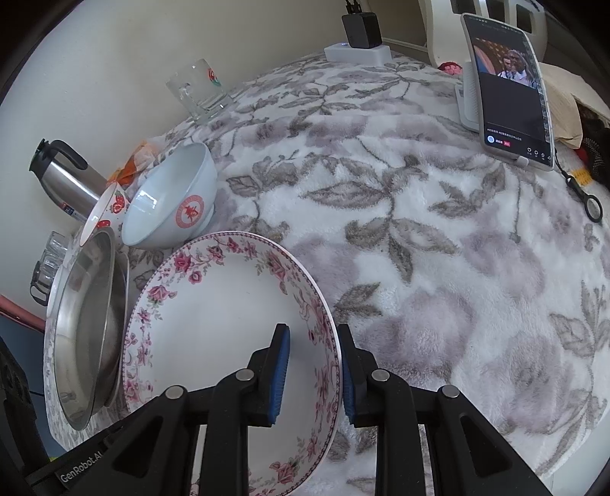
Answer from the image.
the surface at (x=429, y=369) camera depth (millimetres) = 102
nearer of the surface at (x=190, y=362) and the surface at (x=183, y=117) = surface at (x=190, y=362)
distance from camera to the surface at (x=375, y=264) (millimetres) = 135
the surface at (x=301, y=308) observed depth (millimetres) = 127
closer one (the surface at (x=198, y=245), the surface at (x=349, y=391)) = surface at (x=349, y=391)
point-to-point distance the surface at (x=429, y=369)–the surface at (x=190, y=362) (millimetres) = 158
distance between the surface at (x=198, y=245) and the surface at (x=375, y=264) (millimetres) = 123
